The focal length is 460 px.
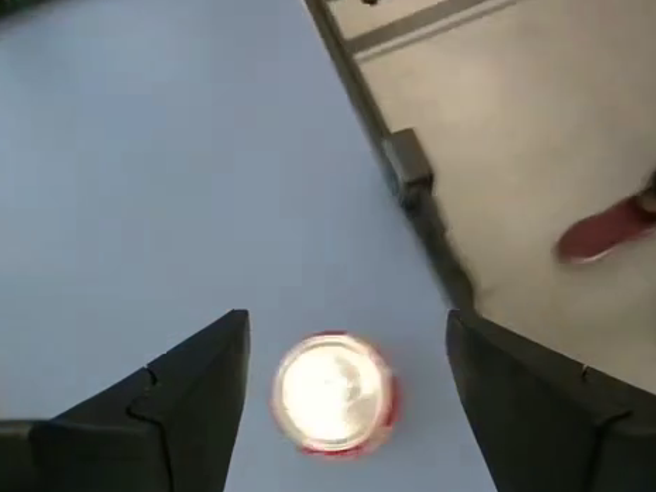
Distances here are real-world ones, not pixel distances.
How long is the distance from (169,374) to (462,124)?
1.374m

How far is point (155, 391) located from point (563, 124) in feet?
4.705

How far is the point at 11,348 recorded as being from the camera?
1.317 ft

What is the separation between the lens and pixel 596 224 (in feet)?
3.654

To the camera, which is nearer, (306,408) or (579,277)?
(306,408)

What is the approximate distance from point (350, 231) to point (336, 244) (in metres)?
0.016

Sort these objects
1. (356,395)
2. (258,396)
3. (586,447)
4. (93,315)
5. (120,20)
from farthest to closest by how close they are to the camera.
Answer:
1. (120,20)
2. (93,315)
3. (258,396)
4. (356,395)
5. (586,447)

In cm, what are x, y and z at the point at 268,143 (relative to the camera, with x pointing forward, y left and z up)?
(43.7, 5.7, 9.9)

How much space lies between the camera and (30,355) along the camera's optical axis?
39.5 cm

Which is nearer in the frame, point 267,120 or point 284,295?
point 284,295

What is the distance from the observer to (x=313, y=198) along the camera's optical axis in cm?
40.5

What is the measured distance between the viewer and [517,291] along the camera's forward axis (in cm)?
114.1

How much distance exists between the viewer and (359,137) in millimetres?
419

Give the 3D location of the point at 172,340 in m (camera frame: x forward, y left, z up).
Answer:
(0.378, 0.131, -0.080)

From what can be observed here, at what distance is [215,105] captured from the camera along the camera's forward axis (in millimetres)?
468

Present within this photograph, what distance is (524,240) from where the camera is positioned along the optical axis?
1183 millimetres

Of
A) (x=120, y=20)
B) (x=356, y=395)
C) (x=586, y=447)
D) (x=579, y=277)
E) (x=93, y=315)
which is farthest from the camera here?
(x=579, y=277)

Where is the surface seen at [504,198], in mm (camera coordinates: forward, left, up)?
(1231, -465, 127)

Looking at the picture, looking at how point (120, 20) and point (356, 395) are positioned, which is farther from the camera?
point (120, 20)

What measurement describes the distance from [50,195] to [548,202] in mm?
1141

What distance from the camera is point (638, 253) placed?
1.134 m

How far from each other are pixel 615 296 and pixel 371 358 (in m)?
1.099

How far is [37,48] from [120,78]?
152 millimetres
